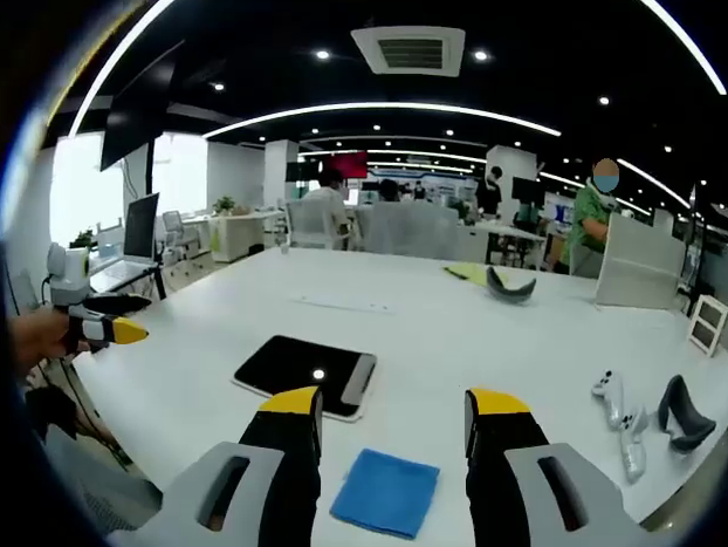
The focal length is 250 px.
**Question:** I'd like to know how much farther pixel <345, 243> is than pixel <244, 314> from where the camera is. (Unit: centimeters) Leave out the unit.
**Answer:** 171

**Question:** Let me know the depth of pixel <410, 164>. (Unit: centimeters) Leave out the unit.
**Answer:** 533

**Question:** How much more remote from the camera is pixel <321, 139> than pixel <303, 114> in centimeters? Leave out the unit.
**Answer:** 139

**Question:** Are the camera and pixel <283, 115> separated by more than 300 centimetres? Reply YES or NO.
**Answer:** YES

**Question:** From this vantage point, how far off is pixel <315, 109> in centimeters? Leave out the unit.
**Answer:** 366

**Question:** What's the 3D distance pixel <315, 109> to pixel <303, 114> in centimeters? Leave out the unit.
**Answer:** 86

